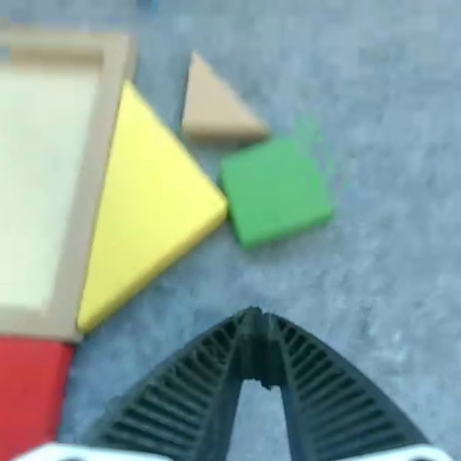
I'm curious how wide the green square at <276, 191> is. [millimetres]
36 millimetres
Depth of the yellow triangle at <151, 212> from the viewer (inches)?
6.5 inches
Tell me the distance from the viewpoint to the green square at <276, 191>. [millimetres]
163 millimetres
